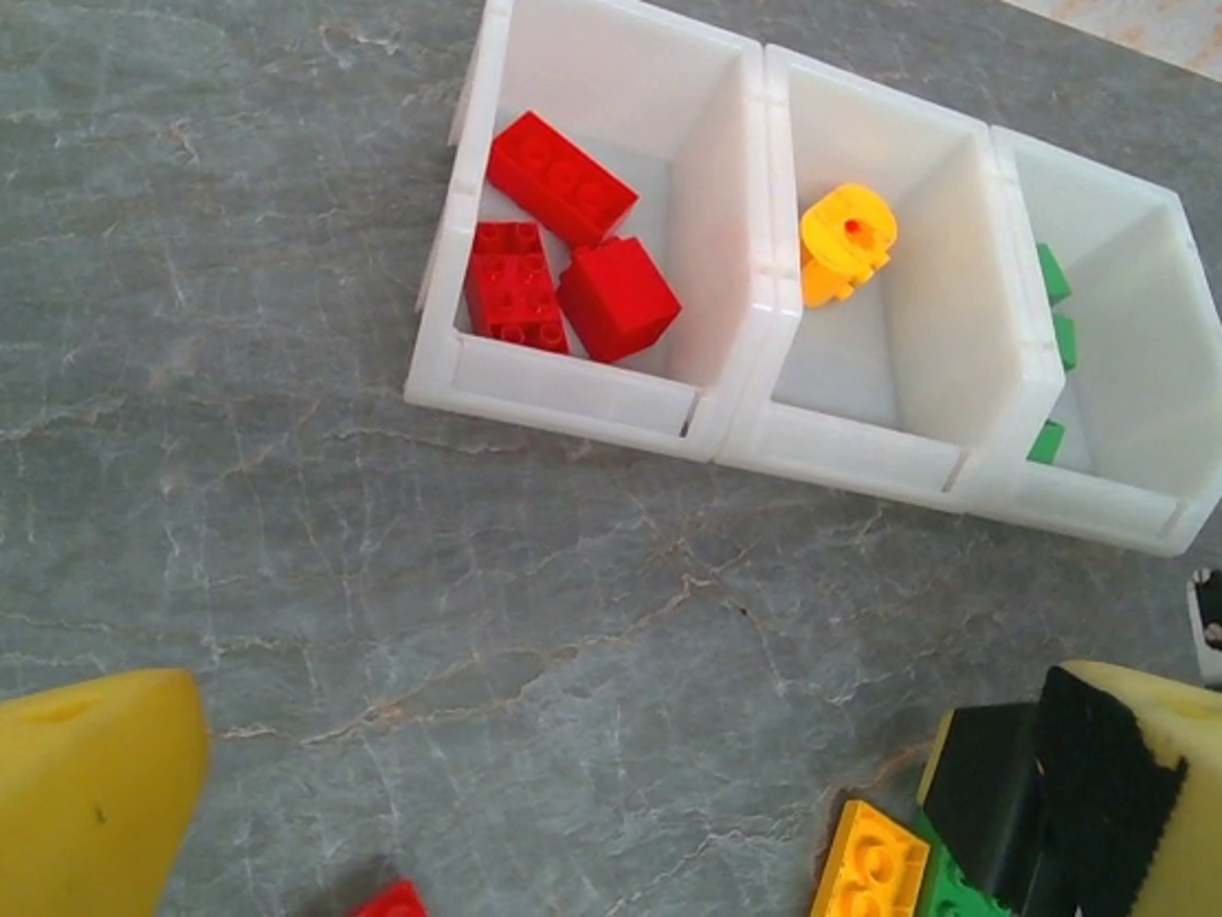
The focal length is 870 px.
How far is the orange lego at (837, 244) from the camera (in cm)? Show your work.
True size ≈ 4.2 cm
Opposite edges: (808, 209), (866, 278)
Size in pixels = √((866 − 808)² + (278 − 209)²) = 90 px
Distance from the camera = focal length × true size / size in pixels = 870 × 4.2 / 90 = 40.6 cm
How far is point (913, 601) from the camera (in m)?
0.373
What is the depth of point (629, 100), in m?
0.390
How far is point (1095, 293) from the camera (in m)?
0.461
